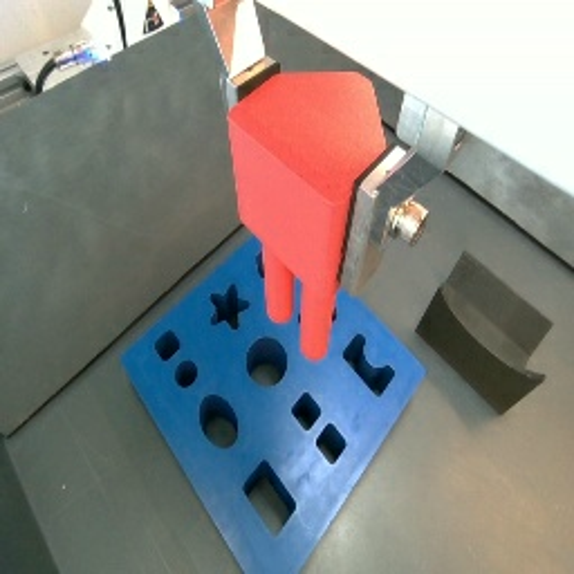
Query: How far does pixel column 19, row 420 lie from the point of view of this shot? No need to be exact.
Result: about 14 inches
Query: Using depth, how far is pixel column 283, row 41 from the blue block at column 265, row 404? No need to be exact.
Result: about 16 inches
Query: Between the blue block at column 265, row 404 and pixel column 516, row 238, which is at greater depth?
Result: pixel column 516, row 238
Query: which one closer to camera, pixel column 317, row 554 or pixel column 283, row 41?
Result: pixel column 317, row 554
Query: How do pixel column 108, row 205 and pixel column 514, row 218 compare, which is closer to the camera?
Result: pixel column 108, row 205
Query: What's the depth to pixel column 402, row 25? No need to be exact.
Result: about 3 inches
